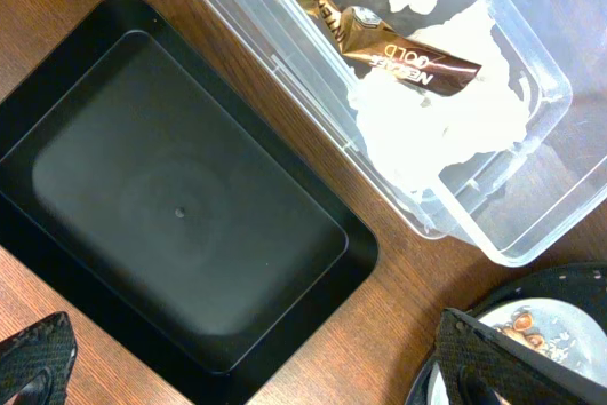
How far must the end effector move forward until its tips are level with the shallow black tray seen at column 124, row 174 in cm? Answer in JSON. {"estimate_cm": 20}
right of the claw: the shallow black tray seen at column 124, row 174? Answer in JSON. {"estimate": false}
